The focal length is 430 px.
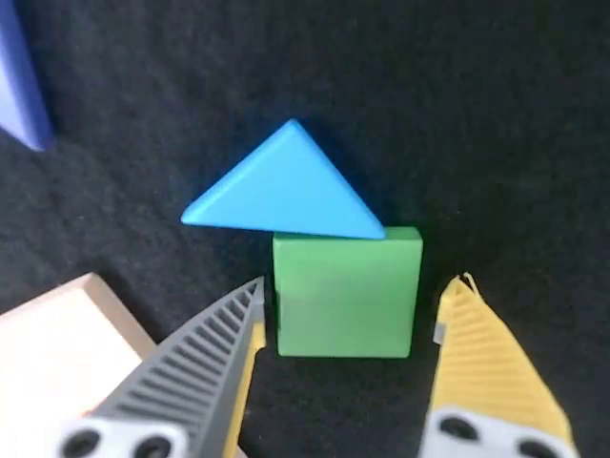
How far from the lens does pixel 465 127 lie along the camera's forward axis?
0.095 metres

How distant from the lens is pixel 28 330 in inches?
4.63

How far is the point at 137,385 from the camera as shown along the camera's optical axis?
0.084 metres

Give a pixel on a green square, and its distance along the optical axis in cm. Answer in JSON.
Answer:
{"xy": [348, 291], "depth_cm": 10.5}

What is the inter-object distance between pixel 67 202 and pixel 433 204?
8.8 centimetres

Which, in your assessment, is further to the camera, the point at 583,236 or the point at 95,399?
the point at 95,399

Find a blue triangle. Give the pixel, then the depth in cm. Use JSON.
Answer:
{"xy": [287, 186], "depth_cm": 9.3}

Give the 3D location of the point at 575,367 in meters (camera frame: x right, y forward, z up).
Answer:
(0.079, 0.123, -0.041)

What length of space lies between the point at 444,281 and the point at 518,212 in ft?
0.081

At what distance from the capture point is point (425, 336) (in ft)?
0.396

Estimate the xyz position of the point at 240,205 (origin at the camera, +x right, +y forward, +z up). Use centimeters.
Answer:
(-1.2, 9.5, 0.4)

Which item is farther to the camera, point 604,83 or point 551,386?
point 551,386

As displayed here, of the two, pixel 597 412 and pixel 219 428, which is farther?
pixel 597 412

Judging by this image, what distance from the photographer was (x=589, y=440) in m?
0.136

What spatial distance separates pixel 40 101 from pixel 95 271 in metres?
0.044

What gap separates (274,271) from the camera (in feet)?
0.337

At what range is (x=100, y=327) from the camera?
0.117 metres

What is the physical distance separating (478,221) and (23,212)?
4.39 inches

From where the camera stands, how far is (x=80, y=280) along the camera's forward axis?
0.113m
